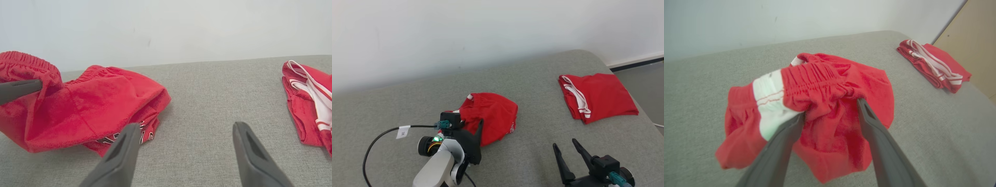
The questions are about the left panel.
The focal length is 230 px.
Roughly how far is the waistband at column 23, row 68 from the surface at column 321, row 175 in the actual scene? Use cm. 31.9cm
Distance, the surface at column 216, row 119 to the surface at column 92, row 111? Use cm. 15.4cm
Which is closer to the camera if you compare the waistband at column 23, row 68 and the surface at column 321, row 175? The surface at column 321, row 175
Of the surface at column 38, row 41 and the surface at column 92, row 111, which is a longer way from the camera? The surface at column 38, row 41
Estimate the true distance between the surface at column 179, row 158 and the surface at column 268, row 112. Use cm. 14.3cm
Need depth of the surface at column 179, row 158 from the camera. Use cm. 25.8cm
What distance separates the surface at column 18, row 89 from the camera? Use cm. 22.8cm
